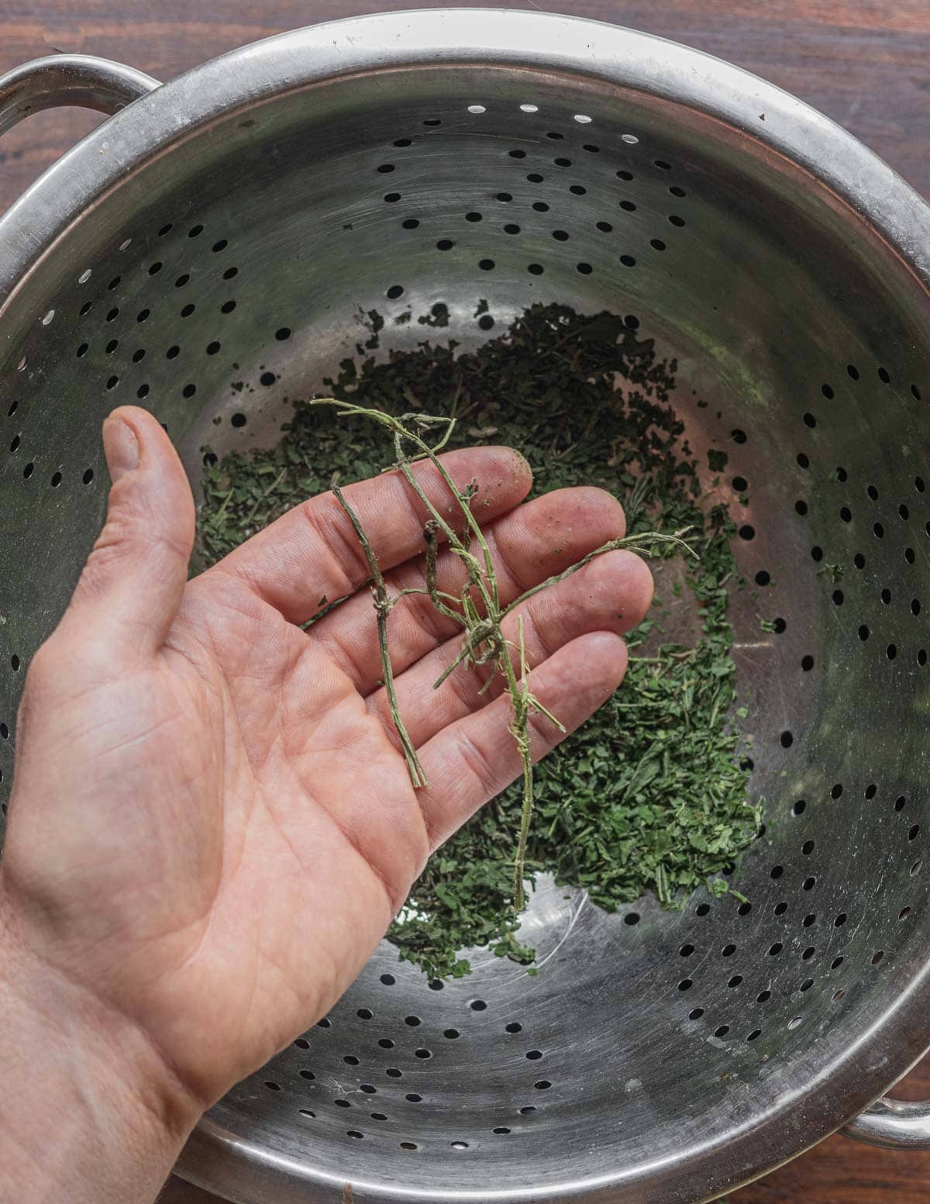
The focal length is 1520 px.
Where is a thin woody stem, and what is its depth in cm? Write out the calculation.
Pixel: (470, 603)
Edge pixels: (413, 401), (521, 907)
Span in pixels = sqrt((521 - 413)^2 + (907 - 401)^2) = 517 px
Physical span ≈ 11.5 cm
Distance from the camera = focal length * physical span / span in pixels = 1520 * 11.5 / 517 = 33.8 cm
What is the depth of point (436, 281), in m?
0.383
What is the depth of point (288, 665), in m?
0.331
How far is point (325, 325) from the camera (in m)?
0.384
